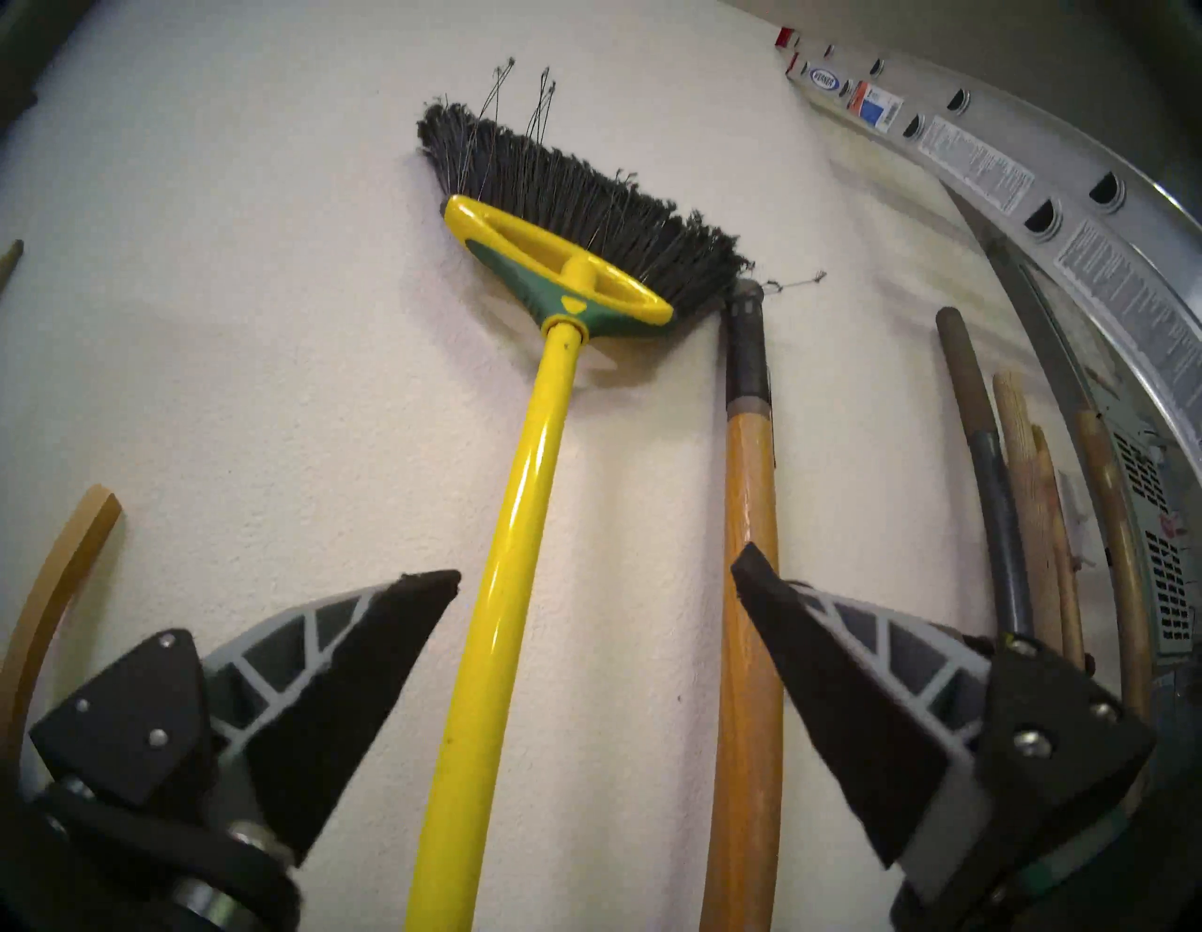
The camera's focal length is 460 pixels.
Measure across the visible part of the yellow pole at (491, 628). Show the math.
Actual size ~ 2.3 cm
Edge pixels: (470, 624), (522, 634)
Apparent size = sqrt((522 - 470)**2 + (634 - 624)**2) = 53 px
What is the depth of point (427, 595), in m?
0.10
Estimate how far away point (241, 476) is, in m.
0.28
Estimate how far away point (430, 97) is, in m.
0.55
